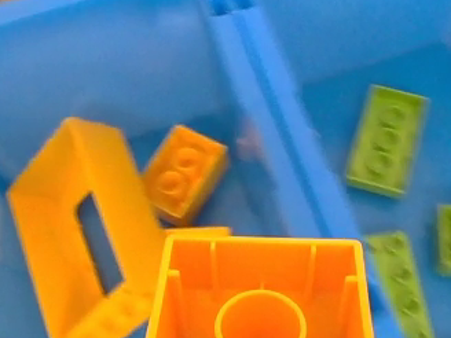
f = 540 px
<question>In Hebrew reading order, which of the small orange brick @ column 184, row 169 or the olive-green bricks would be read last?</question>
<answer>The small orange brick</answer>
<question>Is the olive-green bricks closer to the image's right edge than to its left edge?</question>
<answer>Yes</answer>
